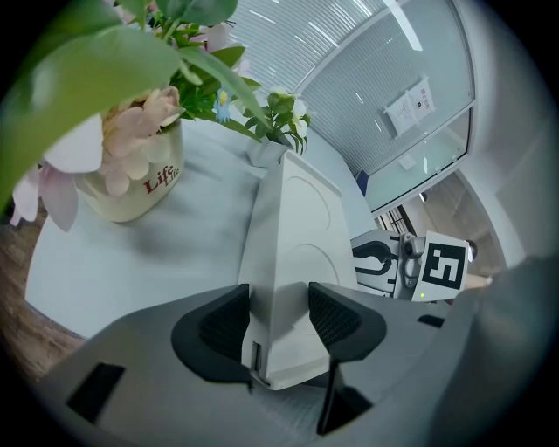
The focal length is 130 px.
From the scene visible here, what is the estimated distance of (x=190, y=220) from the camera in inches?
5.28

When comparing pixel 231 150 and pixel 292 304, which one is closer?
pixel 292 304

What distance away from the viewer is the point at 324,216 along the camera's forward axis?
0.17 meters

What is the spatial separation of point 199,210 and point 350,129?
3.683 feet

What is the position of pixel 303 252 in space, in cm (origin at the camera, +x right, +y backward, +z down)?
(2.3, -11.9, 2.9)

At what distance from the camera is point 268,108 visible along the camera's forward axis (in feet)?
0.53

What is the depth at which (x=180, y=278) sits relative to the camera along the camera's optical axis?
0.339ft

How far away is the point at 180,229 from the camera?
0.404ft

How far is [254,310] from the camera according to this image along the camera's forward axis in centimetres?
9.9

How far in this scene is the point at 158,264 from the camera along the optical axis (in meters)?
0.10

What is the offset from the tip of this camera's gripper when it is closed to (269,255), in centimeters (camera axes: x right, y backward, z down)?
(-1.6, -0.2, -2.4)

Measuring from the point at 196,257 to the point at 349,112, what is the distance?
1115mm

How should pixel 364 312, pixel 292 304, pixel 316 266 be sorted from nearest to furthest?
pixel 364 312, pixel 292 304, pixel 316 266

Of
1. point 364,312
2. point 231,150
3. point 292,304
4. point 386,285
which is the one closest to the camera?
point 364,312

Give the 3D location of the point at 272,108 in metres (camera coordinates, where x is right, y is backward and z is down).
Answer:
(-0.008, -0.159, -0.166)

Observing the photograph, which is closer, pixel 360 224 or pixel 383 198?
pixel 360 224

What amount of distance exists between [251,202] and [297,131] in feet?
0.44

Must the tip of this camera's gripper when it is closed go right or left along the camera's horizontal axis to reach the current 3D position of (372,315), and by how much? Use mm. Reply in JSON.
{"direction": "right", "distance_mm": 31}

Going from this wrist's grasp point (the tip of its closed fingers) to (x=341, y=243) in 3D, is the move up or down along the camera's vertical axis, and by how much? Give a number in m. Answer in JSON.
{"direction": "up", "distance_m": 0.024}

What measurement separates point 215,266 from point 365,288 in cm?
34.7

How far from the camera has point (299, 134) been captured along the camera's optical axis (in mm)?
184

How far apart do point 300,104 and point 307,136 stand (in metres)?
0.55

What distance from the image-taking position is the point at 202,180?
0.539 ft

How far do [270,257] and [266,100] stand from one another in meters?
0.83

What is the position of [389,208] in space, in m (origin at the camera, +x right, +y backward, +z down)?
(1.781, -1.755, -0.213)

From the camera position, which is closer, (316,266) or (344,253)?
(316,266)

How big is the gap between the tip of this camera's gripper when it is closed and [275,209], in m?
0.07
